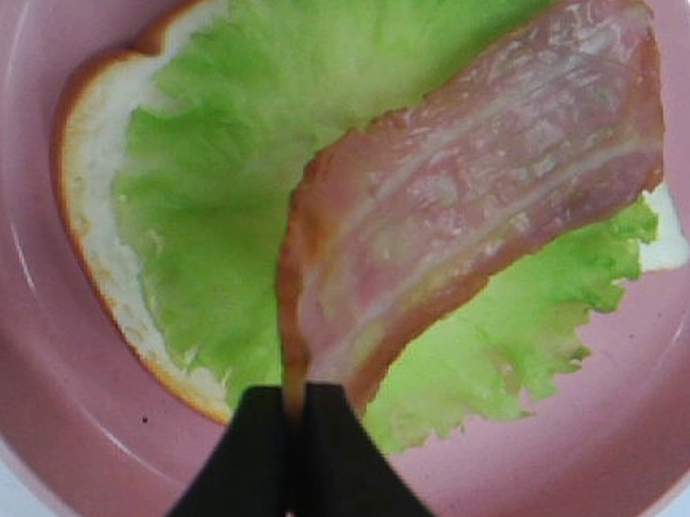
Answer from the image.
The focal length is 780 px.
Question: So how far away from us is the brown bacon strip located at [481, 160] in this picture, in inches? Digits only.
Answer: 5.8

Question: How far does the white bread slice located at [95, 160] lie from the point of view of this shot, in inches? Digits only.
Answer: 6.2

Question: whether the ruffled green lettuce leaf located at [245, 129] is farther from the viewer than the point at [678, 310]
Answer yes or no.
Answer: no

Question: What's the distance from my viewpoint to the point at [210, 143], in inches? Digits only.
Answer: 6.2

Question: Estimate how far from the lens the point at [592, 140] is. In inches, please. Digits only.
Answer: 6.1

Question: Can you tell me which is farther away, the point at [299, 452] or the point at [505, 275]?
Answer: point at [505, 275]

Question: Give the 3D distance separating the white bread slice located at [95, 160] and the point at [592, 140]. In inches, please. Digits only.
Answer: 3.9

